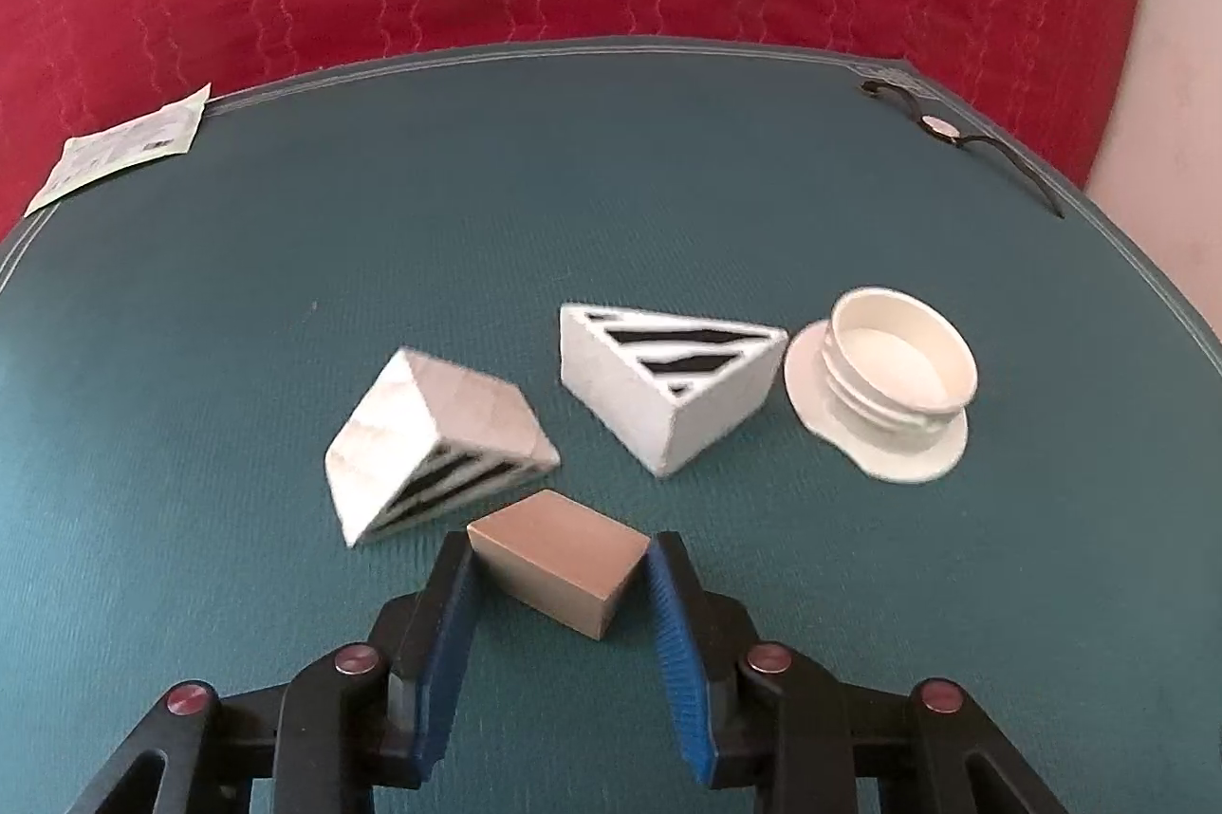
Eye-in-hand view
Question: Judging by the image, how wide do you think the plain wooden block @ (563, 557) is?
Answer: I'd estimate 31 millimetres.

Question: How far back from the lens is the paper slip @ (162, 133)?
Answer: It's roughly 300 millimetres from the lens.

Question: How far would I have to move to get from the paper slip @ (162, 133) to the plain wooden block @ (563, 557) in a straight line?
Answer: It's about 397 millimetres.

